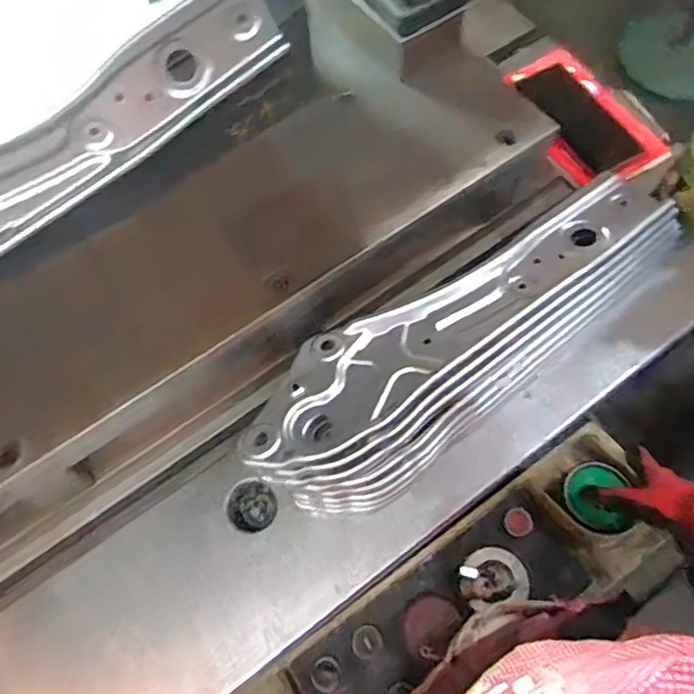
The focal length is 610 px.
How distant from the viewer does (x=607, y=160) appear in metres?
0.718

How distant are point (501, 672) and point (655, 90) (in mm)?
2274

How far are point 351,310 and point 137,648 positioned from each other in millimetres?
351

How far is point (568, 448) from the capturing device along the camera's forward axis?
0.722m

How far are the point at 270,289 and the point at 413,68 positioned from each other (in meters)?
0.260

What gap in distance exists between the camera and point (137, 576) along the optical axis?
1.799ft

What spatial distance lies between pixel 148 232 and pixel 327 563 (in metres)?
0.325

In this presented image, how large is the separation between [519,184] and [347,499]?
1.170 ft

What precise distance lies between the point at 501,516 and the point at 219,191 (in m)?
0.451

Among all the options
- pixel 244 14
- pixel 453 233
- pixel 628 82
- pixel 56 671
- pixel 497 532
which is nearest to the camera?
pixel 244 14

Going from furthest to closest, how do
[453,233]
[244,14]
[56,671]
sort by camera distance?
1. [453,233]
2. [56,671]
3. [244,14]

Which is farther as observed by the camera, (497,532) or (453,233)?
(497,532)

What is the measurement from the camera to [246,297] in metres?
0.527

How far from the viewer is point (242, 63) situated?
0.475 m

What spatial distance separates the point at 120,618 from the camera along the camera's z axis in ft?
1.755

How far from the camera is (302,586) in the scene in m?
0.545

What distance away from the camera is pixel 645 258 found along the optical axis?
588 mm

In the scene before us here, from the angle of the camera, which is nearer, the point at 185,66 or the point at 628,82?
the point at 185,66

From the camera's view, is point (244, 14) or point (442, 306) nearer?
point (244, 14)

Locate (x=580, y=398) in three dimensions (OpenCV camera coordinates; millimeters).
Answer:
(232, 50, 601)

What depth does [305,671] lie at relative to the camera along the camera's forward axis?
24.74 inches

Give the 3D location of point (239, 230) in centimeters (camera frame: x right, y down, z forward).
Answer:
(-9.3, -10.1, 52.1)

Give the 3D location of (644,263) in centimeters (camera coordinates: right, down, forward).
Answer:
(29.2, -8.2, 58.9)
